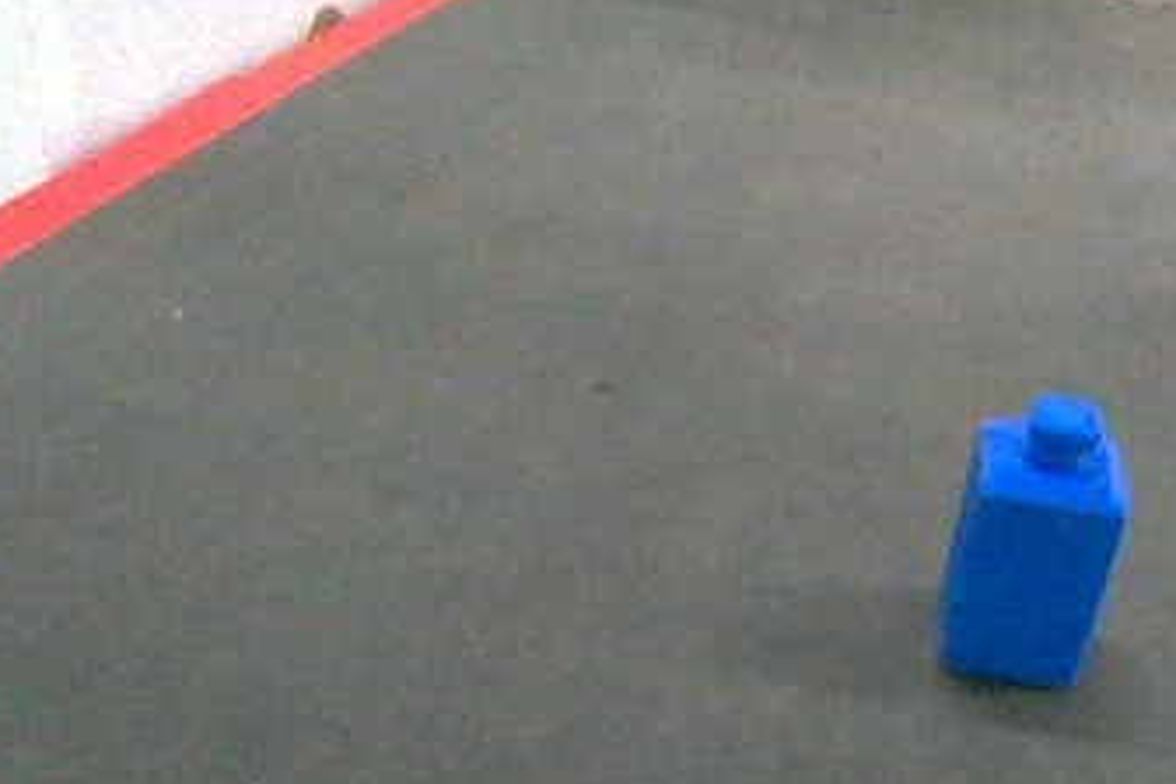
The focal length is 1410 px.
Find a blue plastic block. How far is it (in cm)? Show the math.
Position in the image: (1048, 498)
Opposite edges: (1002, 678), (1071, 400)
Size in pixels = sqrt((1071 - 1002)**2 + (678 - 400)**2) = 286 px
Real size ~ 9.4 cm
Distance = focal length * real size / size in pixels = 1410 * 9.4 / 286 = 46.3 cm
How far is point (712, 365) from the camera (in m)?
0.629
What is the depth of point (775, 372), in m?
0.630
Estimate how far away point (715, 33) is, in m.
1.138
